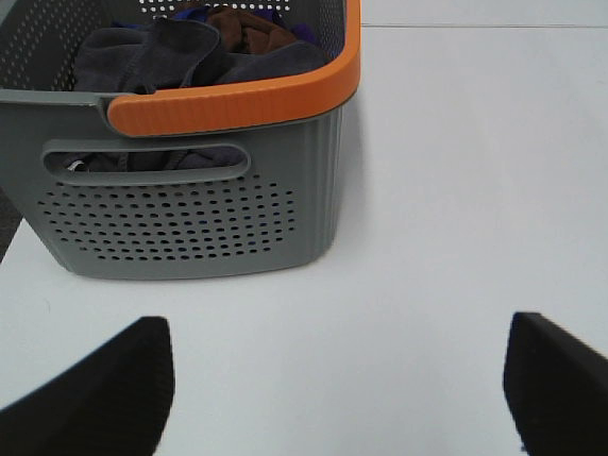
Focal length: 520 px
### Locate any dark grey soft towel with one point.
(161, 51)

